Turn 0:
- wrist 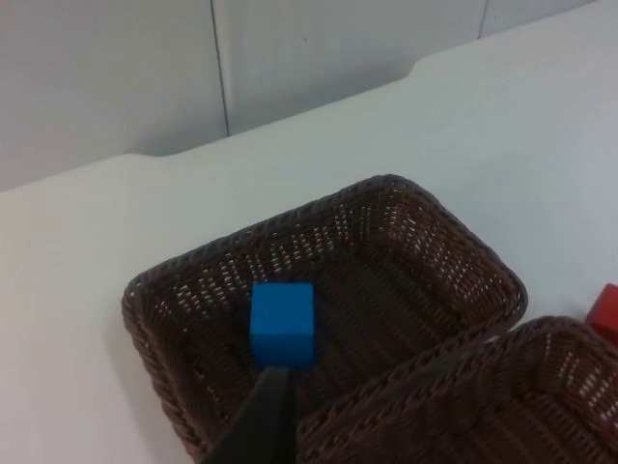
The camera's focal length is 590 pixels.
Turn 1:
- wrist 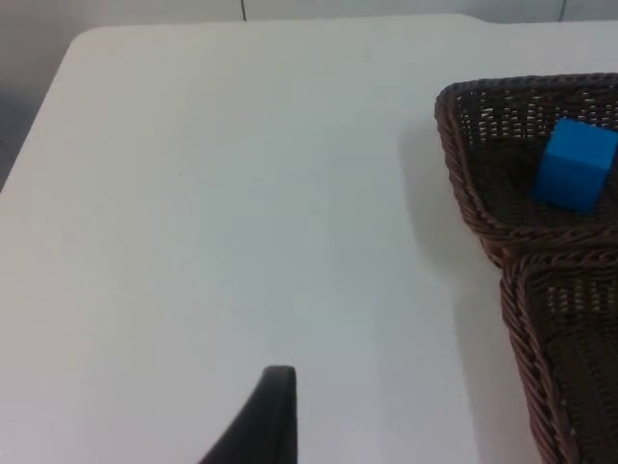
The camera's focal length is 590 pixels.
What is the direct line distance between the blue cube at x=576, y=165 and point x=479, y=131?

Approximately 10.6cm.

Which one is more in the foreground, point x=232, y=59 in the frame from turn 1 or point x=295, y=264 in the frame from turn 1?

It looks like point x=295, y=264 in the frame from turn 1 is nearer.

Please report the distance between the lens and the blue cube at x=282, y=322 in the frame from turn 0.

Around 45.4cm.

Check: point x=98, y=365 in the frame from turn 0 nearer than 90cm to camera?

Yes.

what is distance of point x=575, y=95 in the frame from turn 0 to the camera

Point x=575, y=95 in the frame from turn 0 sits about 78.2cm away.

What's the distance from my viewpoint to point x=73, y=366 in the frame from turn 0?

About 50.4cm from the camera.

